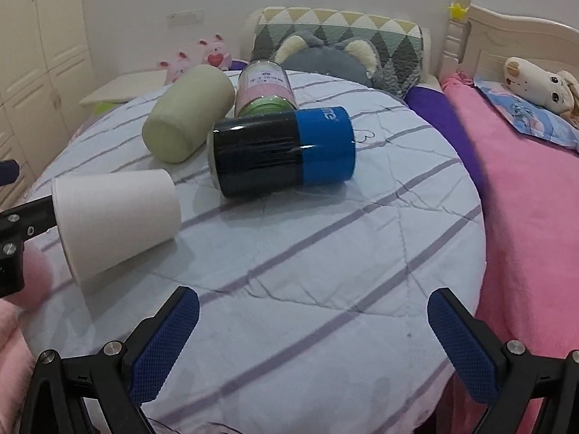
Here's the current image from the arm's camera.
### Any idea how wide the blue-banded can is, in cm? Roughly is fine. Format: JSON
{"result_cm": 6}

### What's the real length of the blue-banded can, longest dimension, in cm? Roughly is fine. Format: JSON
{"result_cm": 11}

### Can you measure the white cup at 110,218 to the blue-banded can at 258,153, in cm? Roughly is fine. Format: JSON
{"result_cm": 11}

